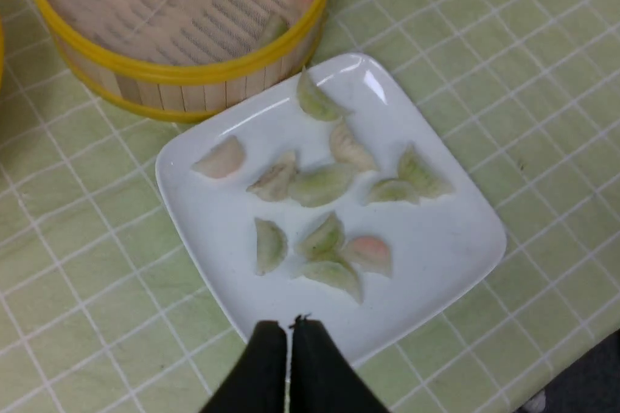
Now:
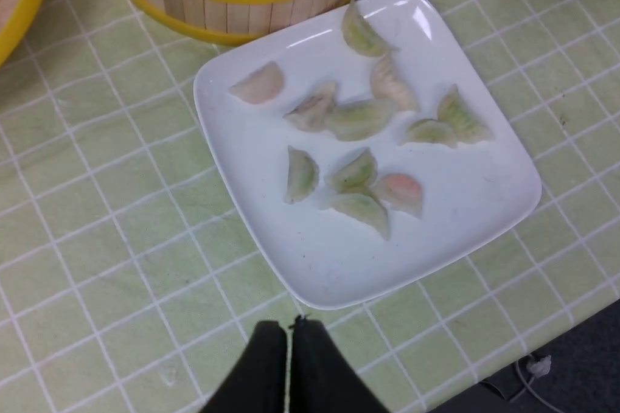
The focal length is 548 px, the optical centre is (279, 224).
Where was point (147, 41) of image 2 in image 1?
[107, 125]
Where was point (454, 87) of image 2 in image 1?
[410, 144]
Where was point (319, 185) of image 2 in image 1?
[289, 254]
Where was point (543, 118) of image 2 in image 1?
[501, 166]
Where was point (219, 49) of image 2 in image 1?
[179, 128]
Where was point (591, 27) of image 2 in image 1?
[538, 69]
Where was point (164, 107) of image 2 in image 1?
[128, 190]
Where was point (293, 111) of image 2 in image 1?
[256, 183]
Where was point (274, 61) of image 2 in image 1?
[234, 135]
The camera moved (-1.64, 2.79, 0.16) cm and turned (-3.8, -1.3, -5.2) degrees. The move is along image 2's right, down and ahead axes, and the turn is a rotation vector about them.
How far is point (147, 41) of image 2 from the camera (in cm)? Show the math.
In image 1: (107, 125)
Lens distortion: small
Without the rotation = (107, 125) rotated by (3.8, 1.3, 5.2) degrees = (129, 73)
Parallax in y = 73 - 41 = 32 px
Pixels from centre = 73 - 224 = -151 px
Depth = (focal length * move down - pixels from centre * move ahead) / parallax = (548 * 2.79 - (-151) * 0.16) / 32 = (1528.92 - (-24.16)) / 32 = 1553.08 / 32 = 48.5 cm
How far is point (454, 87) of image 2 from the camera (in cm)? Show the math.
In image 1: (410, 144)
Lens distortion: small
Without the rotation = (410, 144) rotated by (3.8, 1.3, 5.2) degrees = (433, 119)
Parallax in y = 119 - 87 = 32 px
Pixels from centre = 119 - 224 = -105 px
Depth = (focal length * move down - pixels from centre * move ahead) / parallax = (548 * 2.79 - (-105) * 0.16) / 32 = (1528.92 - (-16.8)) / 32 = 1545.72 / 32 = 48.3 cm
